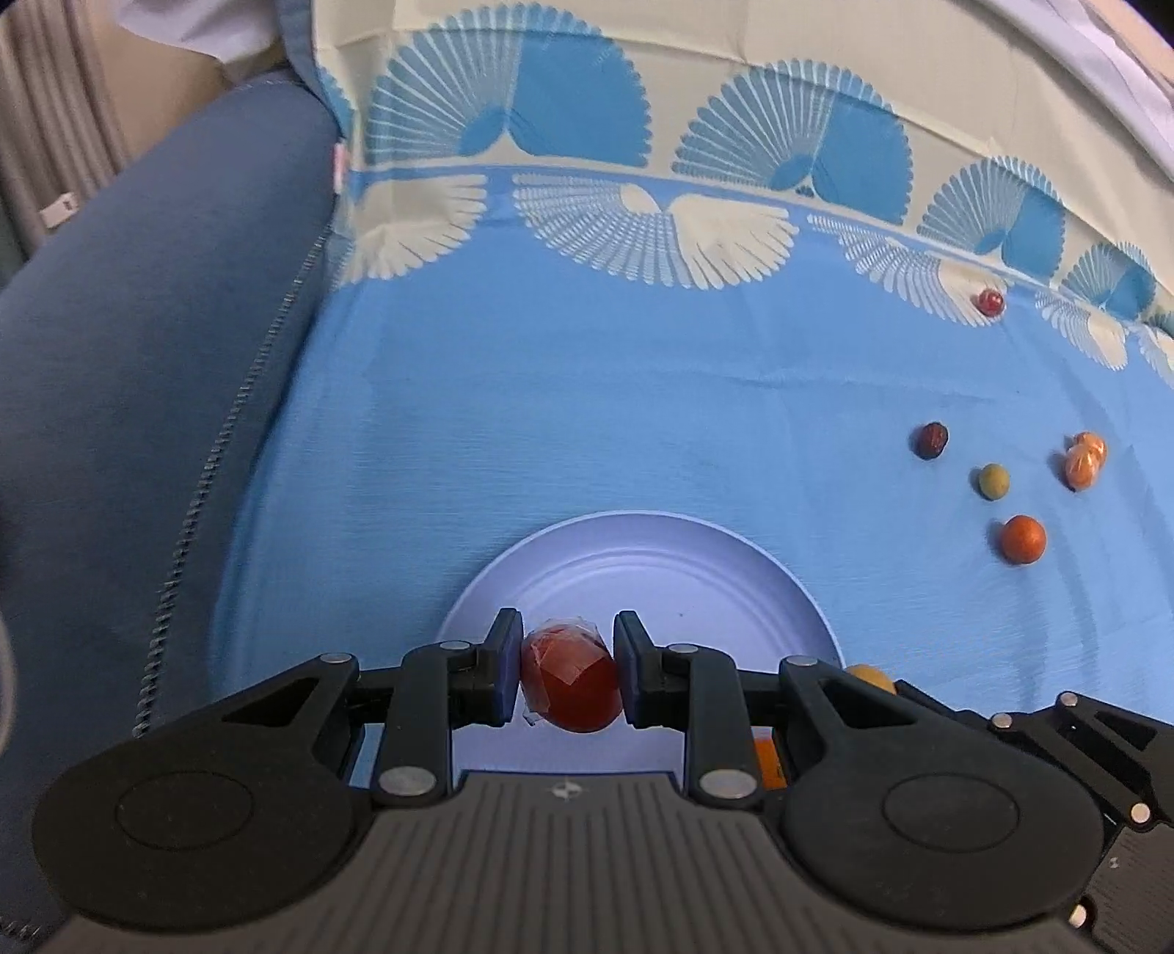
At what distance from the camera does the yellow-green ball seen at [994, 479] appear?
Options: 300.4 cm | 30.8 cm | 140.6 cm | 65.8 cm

30.8 cm

